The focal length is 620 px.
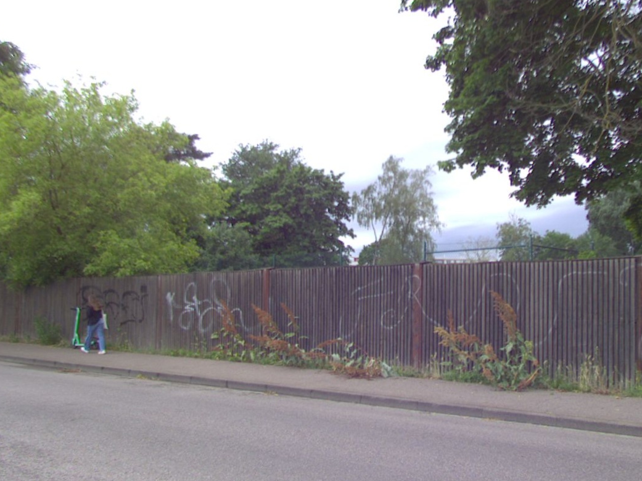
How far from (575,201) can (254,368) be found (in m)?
12.0

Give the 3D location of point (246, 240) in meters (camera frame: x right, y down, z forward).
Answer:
(-6.87, 0.04, 58.73)

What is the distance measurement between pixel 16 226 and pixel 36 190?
181 centimetres

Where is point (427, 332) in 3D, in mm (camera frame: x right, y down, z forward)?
(1991, 1661, 11228)

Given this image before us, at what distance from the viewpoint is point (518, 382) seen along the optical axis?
373 inches

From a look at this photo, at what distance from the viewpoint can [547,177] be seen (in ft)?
56.4

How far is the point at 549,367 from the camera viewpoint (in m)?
9.69

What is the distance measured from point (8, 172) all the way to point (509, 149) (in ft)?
46.7

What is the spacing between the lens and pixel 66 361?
50.2 feet

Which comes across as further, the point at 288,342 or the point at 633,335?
the point at 288,342

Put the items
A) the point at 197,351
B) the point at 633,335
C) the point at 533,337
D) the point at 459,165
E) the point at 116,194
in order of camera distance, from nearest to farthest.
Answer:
the point at 633,335 → the point at 533,337 → the point at 197,351 → the point at 459,165 → the point at 116,194

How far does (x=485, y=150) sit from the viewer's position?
1681 centimetres

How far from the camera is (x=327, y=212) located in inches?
2668

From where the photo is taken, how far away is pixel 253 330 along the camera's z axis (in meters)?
14.1

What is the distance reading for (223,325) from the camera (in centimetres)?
1483

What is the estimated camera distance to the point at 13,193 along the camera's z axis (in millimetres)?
18126

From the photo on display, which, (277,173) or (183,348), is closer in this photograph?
(183,348)

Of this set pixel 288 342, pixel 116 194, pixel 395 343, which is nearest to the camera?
pixel 395 343

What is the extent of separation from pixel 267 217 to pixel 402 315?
59.7m

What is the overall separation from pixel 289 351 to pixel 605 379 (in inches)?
233

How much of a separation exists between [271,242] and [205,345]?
2245 inches

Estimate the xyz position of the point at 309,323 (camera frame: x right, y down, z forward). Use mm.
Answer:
(-222, 1721, 13103)

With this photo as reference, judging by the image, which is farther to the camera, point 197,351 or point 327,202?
point 327,202
